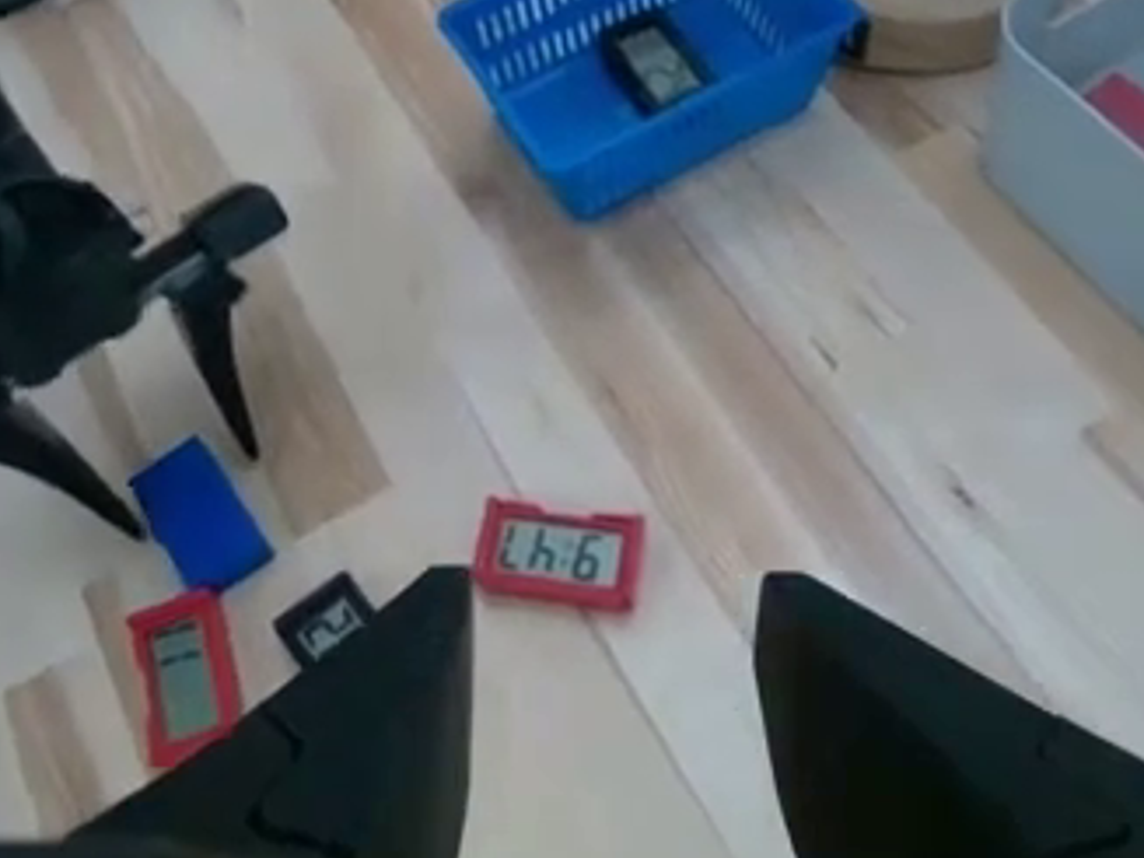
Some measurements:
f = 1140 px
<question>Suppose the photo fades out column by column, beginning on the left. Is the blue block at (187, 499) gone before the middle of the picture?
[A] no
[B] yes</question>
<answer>[B]</answer>
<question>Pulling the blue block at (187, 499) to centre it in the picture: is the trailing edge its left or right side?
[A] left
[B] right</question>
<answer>[A]</answer>
